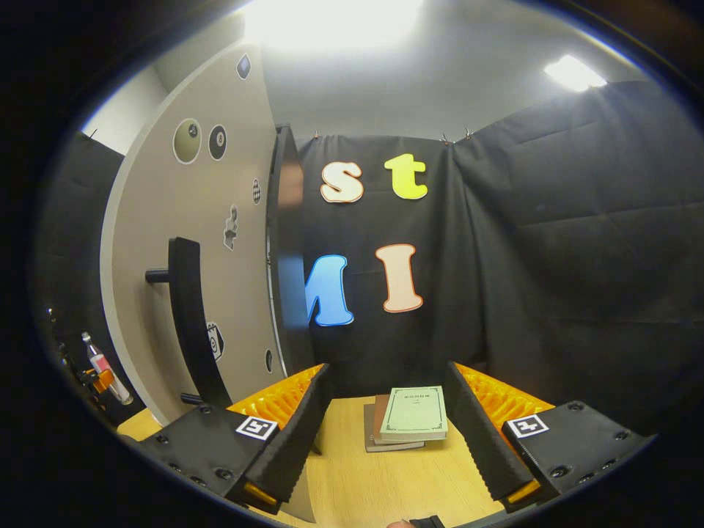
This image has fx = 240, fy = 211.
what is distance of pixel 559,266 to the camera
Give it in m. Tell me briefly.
Pixel 559,266 is at a depth of 0.523 m.
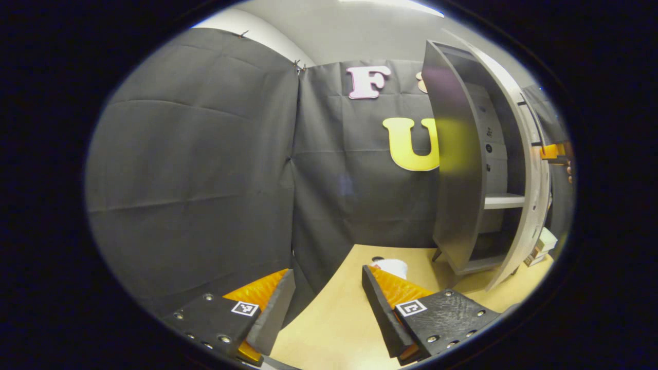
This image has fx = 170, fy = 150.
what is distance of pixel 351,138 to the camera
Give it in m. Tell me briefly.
Pixel 351,138 is at a depth of 0.840 m.
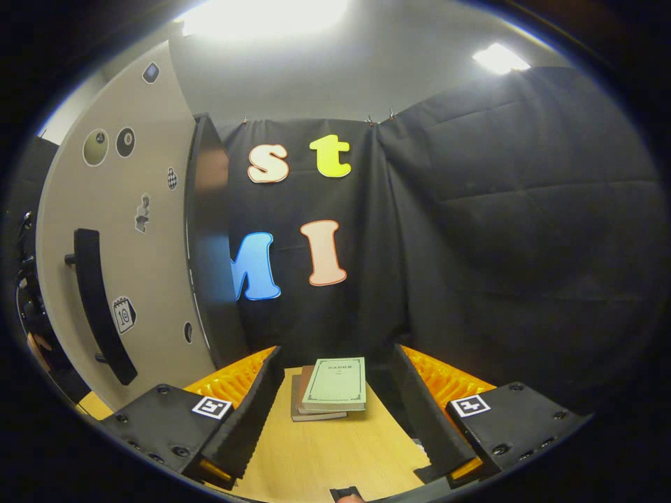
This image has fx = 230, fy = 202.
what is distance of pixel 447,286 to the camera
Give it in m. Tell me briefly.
Pixel 447,286 is at a depth of 0.726 m.
